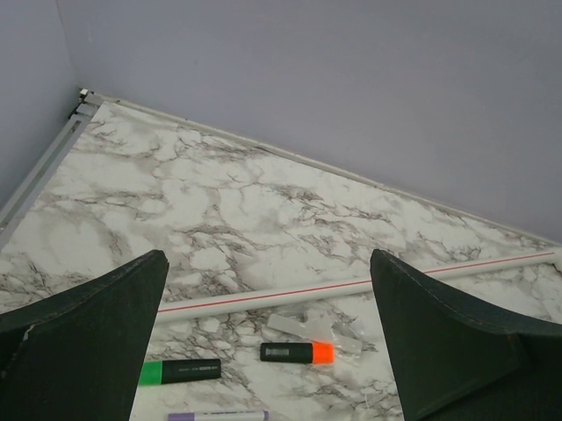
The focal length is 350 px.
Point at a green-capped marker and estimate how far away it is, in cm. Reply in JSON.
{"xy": [180, 373], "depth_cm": 42.3}
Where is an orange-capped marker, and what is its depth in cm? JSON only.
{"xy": [299, 353], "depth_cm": 47.6}
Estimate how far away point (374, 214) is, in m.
0.67
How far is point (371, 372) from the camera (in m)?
0.51
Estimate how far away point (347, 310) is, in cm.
54.6
